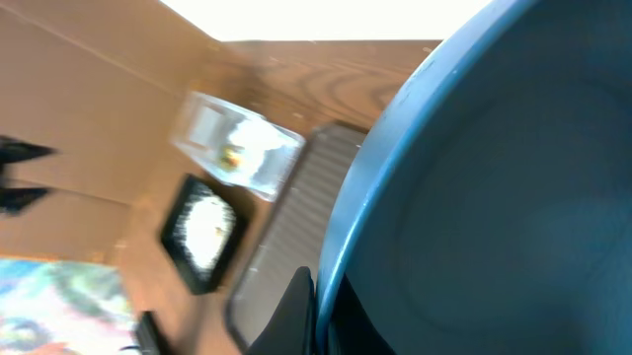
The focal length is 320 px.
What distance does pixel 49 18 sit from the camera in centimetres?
78.7

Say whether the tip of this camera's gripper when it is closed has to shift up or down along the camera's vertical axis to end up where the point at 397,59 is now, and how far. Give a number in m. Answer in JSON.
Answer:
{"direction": "up", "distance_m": 0.225}

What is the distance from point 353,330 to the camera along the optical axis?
5.9 cm

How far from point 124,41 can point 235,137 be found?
47.6cm

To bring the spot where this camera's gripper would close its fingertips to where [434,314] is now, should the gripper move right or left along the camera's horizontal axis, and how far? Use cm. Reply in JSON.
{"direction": "right", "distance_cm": 4.7}

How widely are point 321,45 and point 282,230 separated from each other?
1.271 feet

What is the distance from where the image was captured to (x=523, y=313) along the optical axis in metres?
0.134

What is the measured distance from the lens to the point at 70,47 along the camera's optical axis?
0.827 meters

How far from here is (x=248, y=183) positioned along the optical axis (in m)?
0.667

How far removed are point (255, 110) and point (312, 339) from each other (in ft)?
2.382

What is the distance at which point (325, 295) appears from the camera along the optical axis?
2.53 inches

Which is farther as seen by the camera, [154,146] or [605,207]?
[154,146]

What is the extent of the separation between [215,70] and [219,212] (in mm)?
490

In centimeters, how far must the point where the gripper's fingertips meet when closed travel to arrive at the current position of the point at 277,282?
46.8

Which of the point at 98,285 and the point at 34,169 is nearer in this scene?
the point at 34,169

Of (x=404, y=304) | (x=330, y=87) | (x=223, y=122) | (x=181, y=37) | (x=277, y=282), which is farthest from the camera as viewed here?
(x=181, y=37)

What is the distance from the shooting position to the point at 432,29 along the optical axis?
0.468 meters

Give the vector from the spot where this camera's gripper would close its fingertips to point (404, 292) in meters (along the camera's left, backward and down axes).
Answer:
(-0.033, -0.022, 0.008)

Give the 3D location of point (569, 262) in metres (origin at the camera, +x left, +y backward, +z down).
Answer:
(-0.108, -0.133, 0.036)

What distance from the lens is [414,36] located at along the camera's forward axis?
1.667 ft

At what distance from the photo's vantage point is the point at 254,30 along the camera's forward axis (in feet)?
2.637

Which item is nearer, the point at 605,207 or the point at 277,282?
the point at 605,207

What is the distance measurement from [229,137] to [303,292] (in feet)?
2.419

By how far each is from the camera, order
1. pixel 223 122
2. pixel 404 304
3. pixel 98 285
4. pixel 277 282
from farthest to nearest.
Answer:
pixel 98 285
pixel 223 122
pixel 277 282
pixel 404 304

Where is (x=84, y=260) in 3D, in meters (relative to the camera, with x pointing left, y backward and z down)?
(0.747, -1.037, 0.277)

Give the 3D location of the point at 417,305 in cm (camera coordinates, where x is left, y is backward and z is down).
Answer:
(-3.9, -12.0, 4.9)

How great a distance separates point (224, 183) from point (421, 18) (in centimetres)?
51.1
